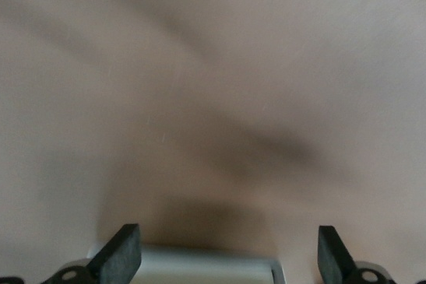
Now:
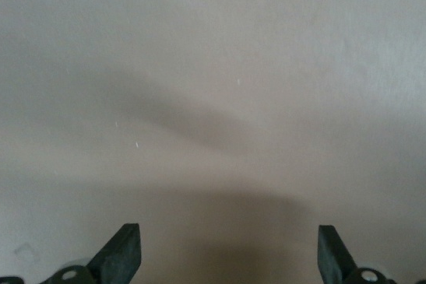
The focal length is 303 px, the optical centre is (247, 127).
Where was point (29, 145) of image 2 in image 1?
[62, 123]
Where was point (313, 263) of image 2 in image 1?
[279, 226]
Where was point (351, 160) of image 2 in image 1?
[330, 171]
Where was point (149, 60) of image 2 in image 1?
[189, 77]
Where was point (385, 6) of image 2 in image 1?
[399, 75]
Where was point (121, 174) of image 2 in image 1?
[144, 156]
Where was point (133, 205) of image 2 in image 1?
[150, 177]
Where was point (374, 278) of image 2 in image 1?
on the gripper
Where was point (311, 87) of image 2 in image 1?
[319, 120]
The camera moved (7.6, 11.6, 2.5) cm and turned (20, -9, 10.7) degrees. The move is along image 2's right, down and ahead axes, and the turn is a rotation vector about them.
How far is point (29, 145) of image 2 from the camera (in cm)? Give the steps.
Match in image 1: (62, 123)
Lens distortion: small
Without the rotation = (62, 123) rotated by (-20, 9, -10.7) degrees = (123, 259)
Shift in y = 259 − 145 = 114 px
Pixels from centre = 259 − 127 = 132 px
Depth = (focal length × move down − pixels from centre × move ahead) ÷ shift = (303 × 11.6 − 132 × 2.5) ÷ 114 = (3514.8 − 330) ÷ 114 = 3184.8 ÷ 114 = 27.9 cm
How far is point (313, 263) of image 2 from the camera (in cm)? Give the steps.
Match in image 1: (279, 226)
Lens distortion: small
Without the rotation = (279, 226) rotated by (-20, 9, -10.7) degrees = (375, 356)
Shift in y = 356 − 263 = 93 px
Pixels from centre = 356 − 127 = 229 px
Depth = (focal length × move down − pixels from centre × move ahead) ÷ shift = (303 × 11.6 − 229 × 2.5) ÷ 93 = (3514.8 − 572.5) ÷ 93 = 2942.3 ÷ 93 = 31.6 cm
